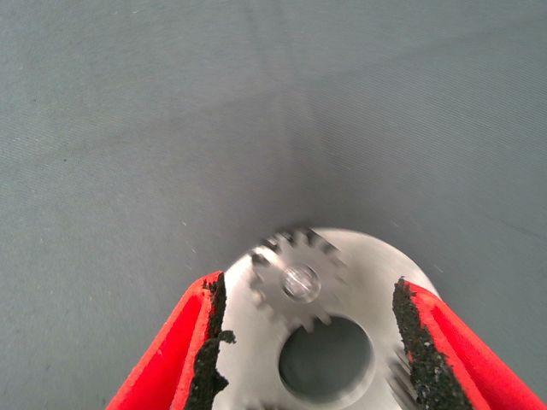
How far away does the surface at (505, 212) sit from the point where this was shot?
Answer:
189 mm
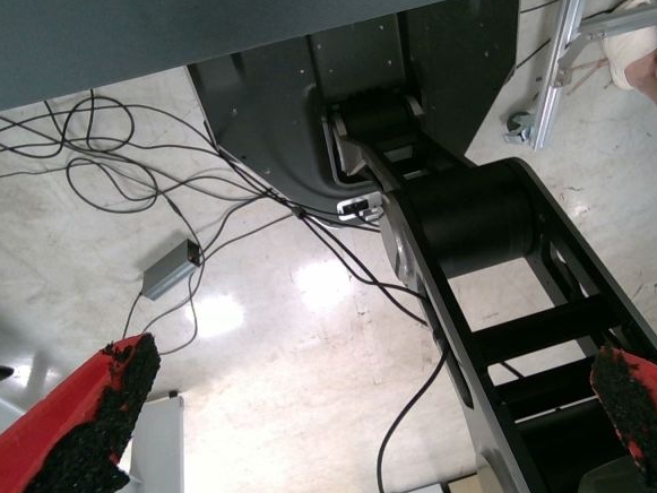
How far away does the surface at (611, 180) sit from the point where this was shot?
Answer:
1680 mm
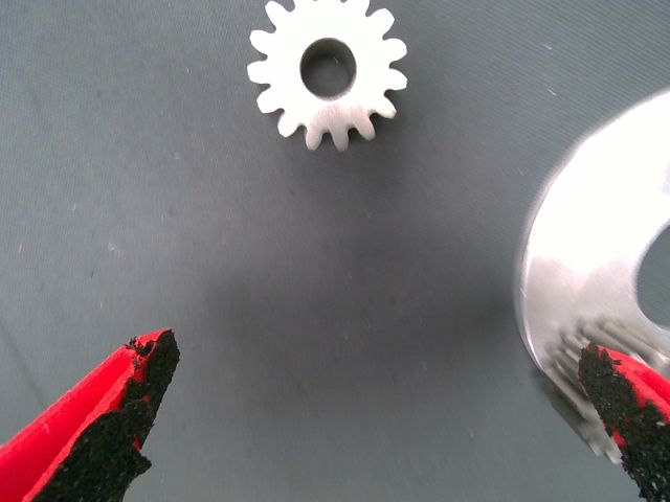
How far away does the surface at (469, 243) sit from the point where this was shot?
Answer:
150 mm
